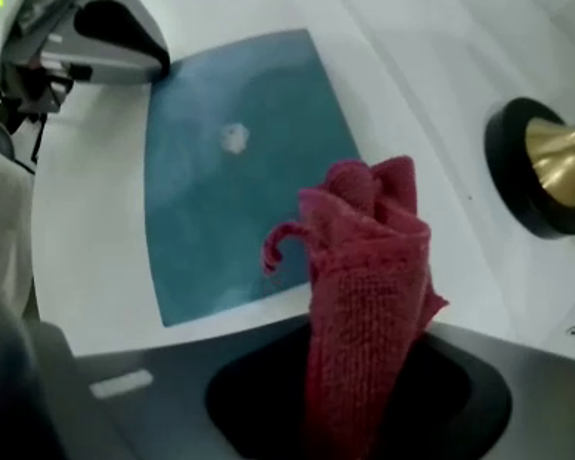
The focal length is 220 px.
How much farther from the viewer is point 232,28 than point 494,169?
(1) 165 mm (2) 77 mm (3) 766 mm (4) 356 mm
2
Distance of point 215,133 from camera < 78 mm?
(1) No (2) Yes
1
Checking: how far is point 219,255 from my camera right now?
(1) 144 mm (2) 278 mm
1
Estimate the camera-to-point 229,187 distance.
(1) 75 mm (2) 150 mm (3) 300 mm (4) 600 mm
2
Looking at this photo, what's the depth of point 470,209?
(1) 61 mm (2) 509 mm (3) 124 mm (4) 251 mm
3
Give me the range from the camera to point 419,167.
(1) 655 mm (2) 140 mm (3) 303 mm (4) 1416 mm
2
